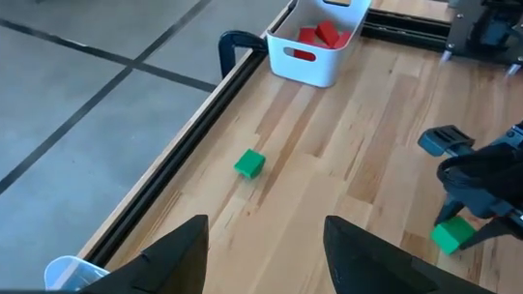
The block measures 4.3 centimeters across.
The depth of the block is 35.8 centimeters.
